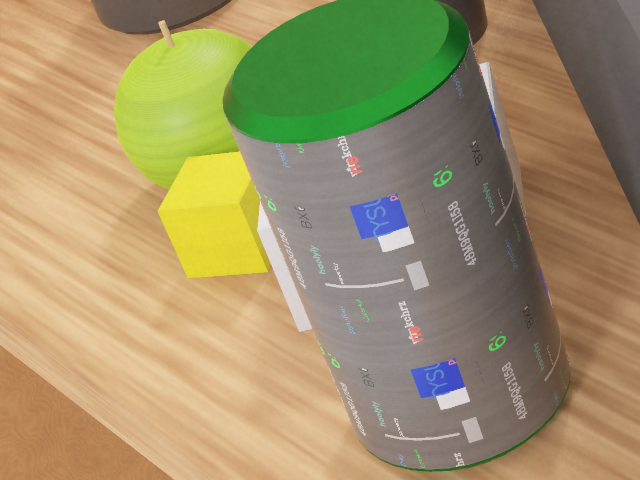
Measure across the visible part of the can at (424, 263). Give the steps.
Real size ~ 13.3 cm
Endpoints: (320, 6), (503, 455)
Size in the image = sqrt((503 - 320)**2 + (455 - 6)**2) = 485 px
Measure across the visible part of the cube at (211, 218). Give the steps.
Real size ~ 4.3 cm
Endpoints: (200, 156), (221, 275)
Size in the image = sqrt((221 - 200)**2 + (275 - 156)**2) = 121 px
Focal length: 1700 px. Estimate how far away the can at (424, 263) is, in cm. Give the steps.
Depth = focal length * real size / size in the image = 1700 * 13.3 / 485 = 46.6 cm
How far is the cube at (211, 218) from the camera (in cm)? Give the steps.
Depth = focal length * real size / size in the image = 1700 * 4.3 / 121 = 60.4 cm
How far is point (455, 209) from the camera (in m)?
0.43
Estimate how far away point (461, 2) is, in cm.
65.4
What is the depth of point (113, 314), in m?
0.59
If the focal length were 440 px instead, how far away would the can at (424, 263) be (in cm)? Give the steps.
Depth = focal length * real size / size in the image = 440 * 13.3 / 485 = 12.1 cm
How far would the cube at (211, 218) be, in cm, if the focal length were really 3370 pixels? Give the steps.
Depth = focal length * real size / size in the image = 3370 * 4.3 / 121 = 119.8 cm
